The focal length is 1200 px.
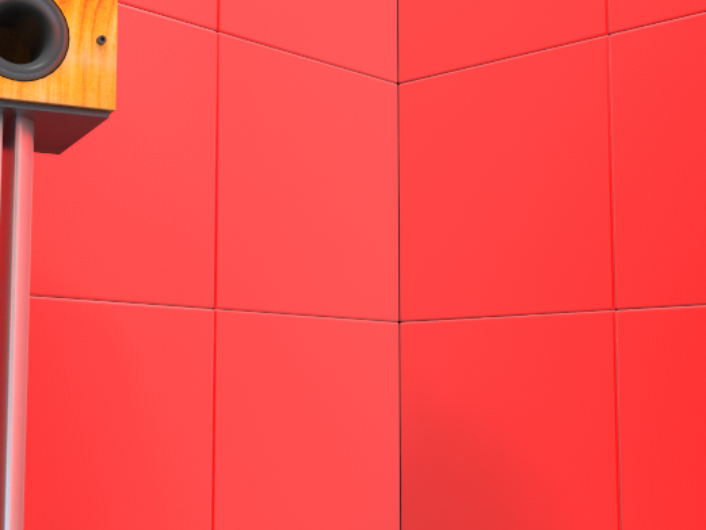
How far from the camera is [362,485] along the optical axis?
235 cm

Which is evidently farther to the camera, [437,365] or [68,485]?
[437,365]

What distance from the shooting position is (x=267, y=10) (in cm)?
226

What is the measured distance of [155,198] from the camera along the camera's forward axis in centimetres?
202

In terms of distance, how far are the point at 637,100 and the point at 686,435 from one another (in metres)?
0.59

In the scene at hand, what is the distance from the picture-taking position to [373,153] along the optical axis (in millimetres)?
2446

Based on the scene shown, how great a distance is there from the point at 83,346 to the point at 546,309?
0.85m

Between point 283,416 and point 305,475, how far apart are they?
0.12 metres

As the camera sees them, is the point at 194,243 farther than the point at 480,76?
No

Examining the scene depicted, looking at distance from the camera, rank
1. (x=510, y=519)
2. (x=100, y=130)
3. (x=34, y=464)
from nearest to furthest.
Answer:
(x=34, y=464)
(x=100, y=130)
(x=510, y=519)

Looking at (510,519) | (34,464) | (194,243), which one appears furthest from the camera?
(510,519)

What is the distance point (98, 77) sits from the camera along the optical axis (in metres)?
1.25

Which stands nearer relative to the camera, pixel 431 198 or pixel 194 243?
pixel 194 243

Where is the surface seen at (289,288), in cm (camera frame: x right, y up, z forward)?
(-12, -4, 224)

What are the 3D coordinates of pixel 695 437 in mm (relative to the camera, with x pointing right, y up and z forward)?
(570, -286, 2008)

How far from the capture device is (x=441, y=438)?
237 cm

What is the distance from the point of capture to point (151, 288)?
2.00m

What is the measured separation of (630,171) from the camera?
2.13 metres

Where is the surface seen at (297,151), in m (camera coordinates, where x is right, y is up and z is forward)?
(-0.11, 0.22, 2.28)

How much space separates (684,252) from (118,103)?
985 mm

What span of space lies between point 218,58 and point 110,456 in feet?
2.40

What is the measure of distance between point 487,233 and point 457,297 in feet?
0.46

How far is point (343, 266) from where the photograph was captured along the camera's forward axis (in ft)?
7.73
